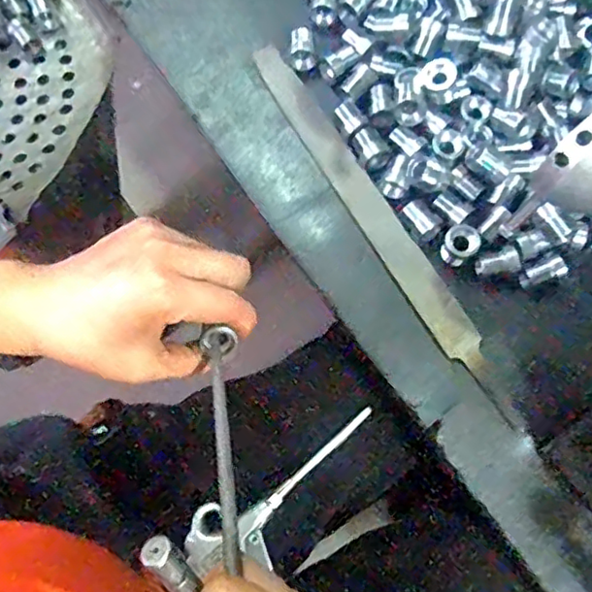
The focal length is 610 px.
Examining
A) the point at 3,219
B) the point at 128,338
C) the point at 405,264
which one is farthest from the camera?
the point at 3,219

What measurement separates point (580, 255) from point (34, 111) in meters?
0.419

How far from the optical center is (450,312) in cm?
37.3

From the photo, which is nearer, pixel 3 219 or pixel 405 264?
pixel 405 264

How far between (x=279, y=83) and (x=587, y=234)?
22.5 centimetres

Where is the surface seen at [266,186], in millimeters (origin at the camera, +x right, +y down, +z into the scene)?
(-20, -73, 405)

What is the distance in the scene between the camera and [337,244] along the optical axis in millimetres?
394

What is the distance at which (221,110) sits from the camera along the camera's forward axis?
41.8cm

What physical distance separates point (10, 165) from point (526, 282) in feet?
1.248

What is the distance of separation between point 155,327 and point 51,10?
0.357m

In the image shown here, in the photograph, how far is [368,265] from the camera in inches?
15.27

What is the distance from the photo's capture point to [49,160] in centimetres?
45.8

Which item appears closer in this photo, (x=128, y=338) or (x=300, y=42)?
(x=128, y=338)

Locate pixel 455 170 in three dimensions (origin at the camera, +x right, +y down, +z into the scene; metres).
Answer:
(0.100, -0.079, 0.381)

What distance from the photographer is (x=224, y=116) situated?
0.416 m

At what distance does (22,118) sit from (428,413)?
0.384m

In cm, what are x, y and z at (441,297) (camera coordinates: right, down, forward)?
(9.0, 0.1, 37.7)

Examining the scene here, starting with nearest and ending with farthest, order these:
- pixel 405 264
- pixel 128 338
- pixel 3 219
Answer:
1. pixel 128 338
2. pixel 405 264
3. pixel 3 219

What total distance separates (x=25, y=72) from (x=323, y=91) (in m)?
0.260

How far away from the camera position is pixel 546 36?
387mm

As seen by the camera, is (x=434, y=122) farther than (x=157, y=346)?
Yes

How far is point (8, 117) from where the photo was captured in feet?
1.595

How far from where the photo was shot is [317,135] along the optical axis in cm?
40.8
